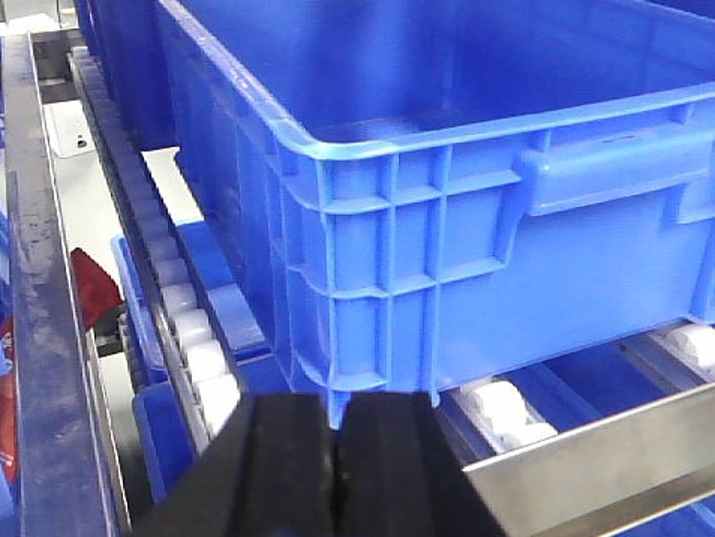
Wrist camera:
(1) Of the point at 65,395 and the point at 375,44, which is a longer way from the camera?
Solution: The point at 375,44
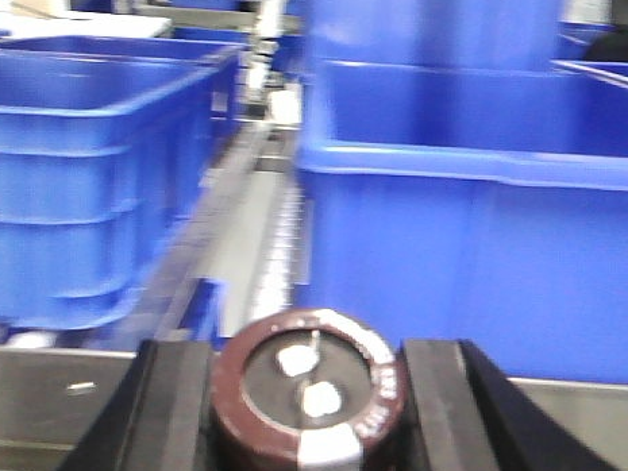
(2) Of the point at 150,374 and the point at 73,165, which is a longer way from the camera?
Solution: The point at 73,165
